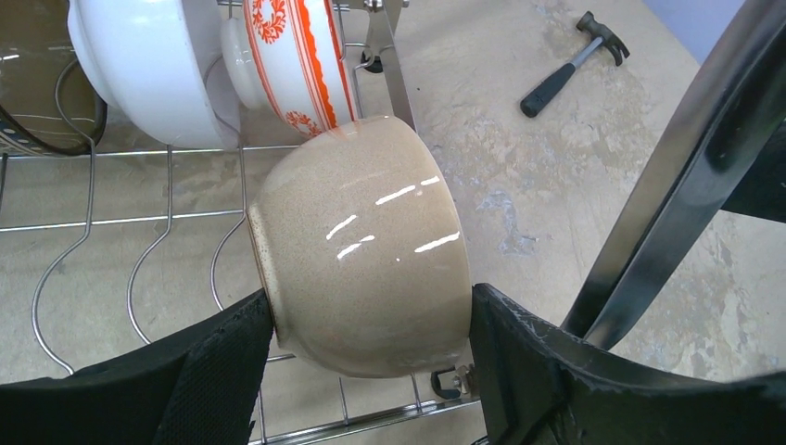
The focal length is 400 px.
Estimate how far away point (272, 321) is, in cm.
13.8
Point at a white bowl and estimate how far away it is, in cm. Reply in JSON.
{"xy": [148, 65], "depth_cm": 16.3}
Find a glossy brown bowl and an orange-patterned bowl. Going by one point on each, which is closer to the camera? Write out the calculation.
Glossy brown bowl: at (357, 250), depth: about 12.4 cm
Orange-patterned bowl: at (292, 56), depth: about 18.0 cm
Compare the depths: 12.4 < 18.0
Answer: glossy brown bowl
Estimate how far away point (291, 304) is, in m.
0.126
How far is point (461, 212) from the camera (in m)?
0.307
